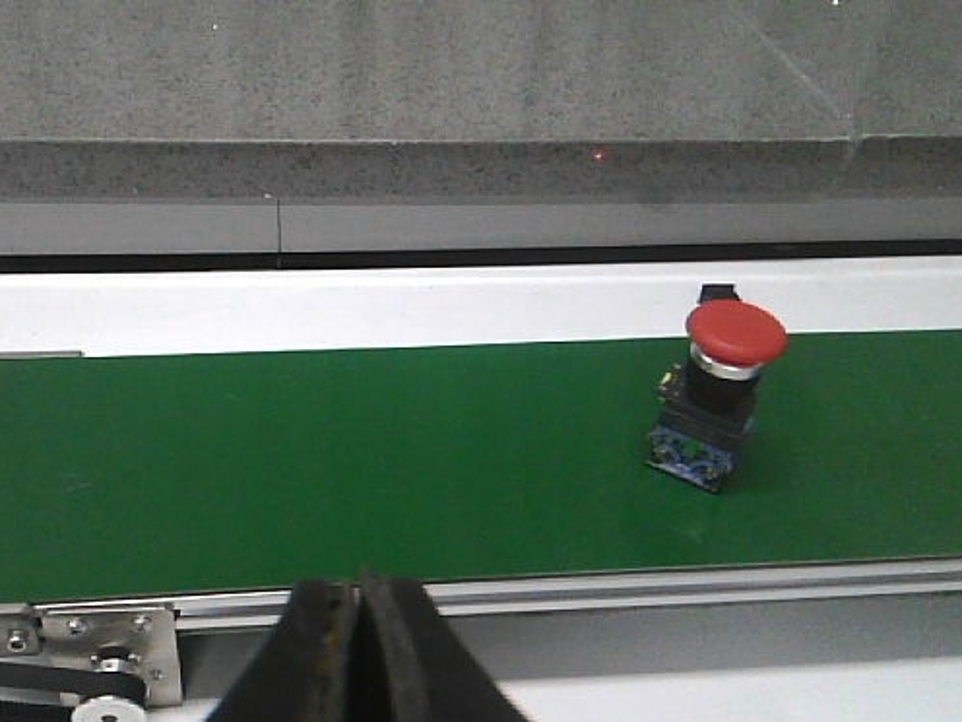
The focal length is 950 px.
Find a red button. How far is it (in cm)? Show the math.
Pixel: (732, 330)
Endpoints: (689, 332), (784, 332)
Apparent size = 784 − 689 = 95 px
Physical size ≈ 3.7 cm
Depth = focal length × physical size / apparent size = 950 × 3.7 / 95 = 37.0 cm
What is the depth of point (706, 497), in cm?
40.9
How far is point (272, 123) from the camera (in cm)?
60.8
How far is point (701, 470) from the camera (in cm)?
41.0
